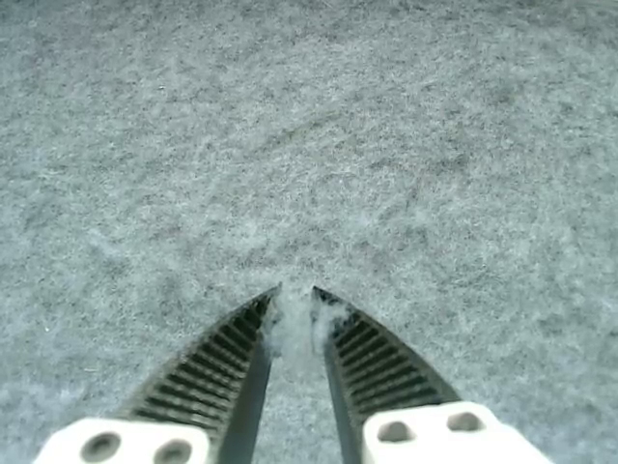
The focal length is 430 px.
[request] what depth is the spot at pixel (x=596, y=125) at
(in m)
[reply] 0.198 meters
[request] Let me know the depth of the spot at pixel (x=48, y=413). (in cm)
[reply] 15.7 centimeters
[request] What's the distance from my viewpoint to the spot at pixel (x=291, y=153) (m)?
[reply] 0.200 meters
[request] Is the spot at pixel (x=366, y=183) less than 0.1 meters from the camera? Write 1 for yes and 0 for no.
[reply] 0
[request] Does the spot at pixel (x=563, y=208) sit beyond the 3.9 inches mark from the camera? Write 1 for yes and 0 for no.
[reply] 1
